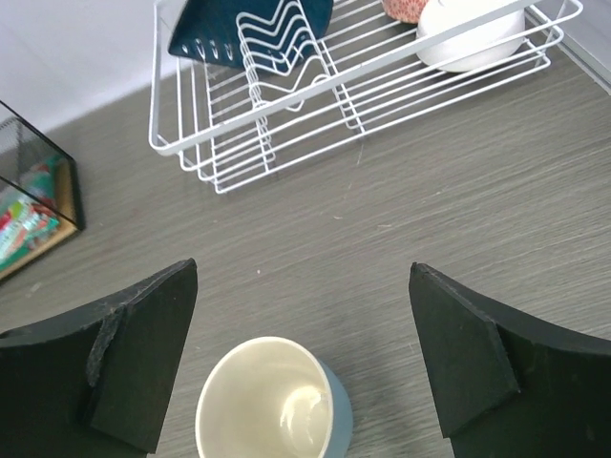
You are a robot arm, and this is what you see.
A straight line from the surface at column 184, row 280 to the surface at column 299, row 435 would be 0.199 meters long.
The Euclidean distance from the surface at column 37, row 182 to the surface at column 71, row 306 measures 0.185 meters.
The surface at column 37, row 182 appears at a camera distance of 0.485 meters.
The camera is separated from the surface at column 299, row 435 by 0.278 meters.
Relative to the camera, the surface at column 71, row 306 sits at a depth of 0.416 meters.
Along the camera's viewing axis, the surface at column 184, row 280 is 0.138 meters out.
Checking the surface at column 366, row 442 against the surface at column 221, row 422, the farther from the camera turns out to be the surface at column 366, row 442.
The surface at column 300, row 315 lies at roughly 0.332 meters from the camera.
